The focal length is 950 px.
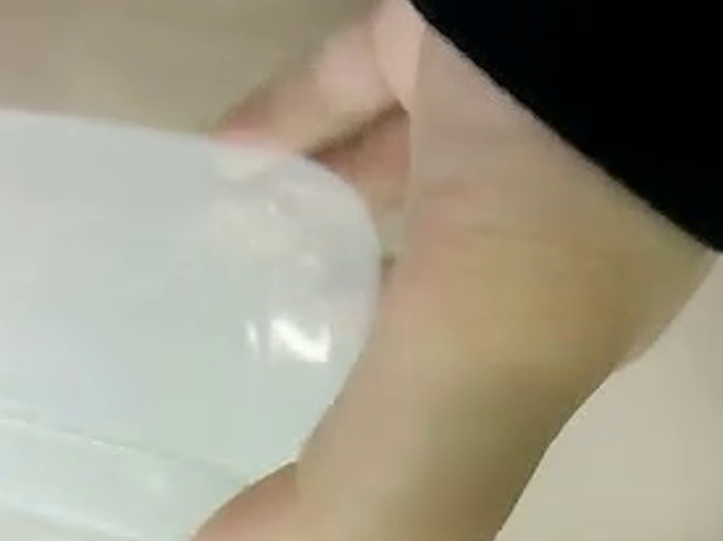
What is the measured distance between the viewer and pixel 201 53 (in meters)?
0.284

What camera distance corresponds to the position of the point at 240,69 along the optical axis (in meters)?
0.286

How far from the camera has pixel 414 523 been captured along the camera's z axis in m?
0.111

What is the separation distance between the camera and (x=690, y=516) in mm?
360

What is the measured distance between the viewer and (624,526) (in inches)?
14.50

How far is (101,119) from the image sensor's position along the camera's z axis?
0.989ft

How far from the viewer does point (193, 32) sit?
28.0 cm

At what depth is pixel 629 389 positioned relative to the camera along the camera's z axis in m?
0.330
